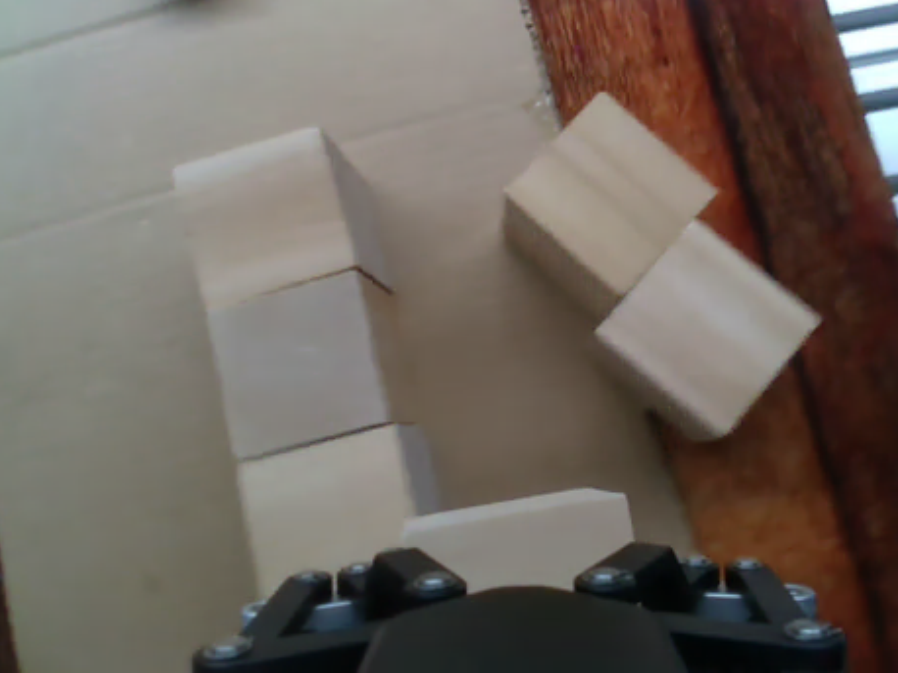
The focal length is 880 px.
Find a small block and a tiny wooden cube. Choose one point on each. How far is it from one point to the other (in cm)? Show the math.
Small block: at (700, 336), depth ≈ 32.9 cm
Tiny wooden cube: at (604, 199), depth ≈ 33.7 cm
Offset across the image ≈ 6.3 cm
Depth offset = 33.7 − 32.9 = 0.8 cm
Distance = √(offset across the image² + depth offset²) = √(6.3² + 0.8²) = 6.4 cm
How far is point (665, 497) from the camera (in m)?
0.378
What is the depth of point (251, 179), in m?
0.345
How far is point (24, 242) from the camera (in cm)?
41.3
